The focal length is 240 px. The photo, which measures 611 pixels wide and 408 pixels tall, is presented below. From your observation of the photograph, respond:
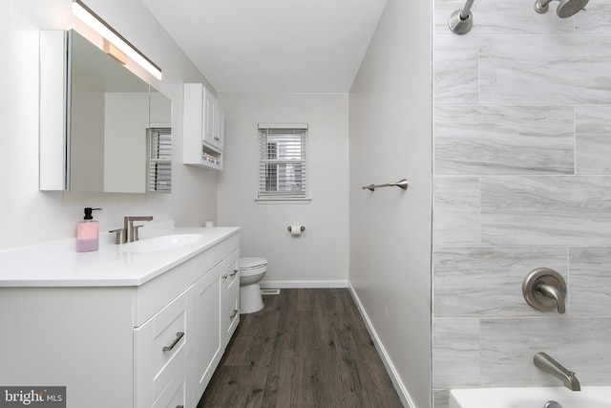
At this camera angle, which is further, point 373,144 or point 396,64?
point 373,144

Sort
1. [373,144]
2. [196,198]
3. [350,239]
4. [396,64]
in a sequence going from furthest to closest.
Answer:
1. [350,239]
2. [196,198]
3. [373,144]
4. [396,64]

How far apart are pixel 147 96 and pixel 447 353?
6.84ft

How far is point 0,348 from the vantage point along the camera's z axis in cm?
72

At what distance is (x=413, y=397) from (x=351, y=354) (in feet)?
1.84

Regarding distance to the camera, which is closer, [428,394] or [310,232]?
[428,394]

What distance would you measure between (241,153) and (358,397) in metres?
2.53

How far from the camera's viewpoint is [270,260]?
2.92m

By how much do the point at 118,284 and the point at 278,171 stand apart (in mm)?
2333

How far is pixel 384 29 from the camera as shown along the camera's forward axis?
1.61 m

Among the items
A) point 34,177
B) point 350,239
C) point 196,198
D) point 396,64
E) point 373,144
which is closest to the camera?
point 34,177

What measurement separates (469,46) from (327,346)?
1909 mm

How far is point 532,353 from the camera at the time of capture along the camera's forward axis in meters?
1.02

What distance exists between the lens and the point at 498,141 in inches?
39.2

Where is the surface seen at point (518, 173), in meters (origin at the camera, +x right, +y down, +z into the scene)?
(0.87, -0.12, 1.00)

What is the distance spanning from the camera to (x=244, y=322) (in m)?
2.12

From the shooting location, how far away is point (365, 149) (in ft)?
7.00

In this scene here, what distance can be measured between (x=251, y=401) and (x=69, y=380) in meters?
0.87

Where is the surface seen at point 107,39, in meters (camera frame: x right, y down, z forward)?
(-1.03, -0.86, 1.27)

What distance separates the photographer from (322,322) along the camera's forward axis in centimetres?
211

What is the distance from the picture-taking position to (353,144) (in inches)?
104

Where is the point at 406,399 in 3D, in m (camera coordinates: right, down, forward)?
(0.50, 0.98, 1.22)

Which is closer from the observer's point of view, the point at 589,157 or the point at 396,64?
the point at 589,157
